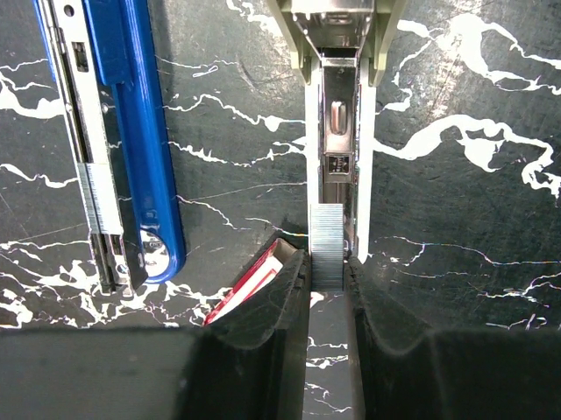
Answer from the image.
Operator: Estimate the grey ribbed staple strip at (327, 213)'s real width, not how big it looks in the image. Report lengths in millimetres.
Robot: Probably around 12mm.
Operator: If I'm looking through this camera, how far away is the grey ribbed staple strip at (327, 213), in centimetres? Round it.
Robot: It's 14cm away.
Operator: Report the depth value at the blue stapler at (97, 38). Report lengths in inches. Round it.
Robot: The blue stapler at (97, 38) sits about 5in away.
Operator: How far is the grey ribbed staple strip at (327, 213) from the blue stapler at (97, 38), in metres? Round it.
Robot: Just about 0.11m.
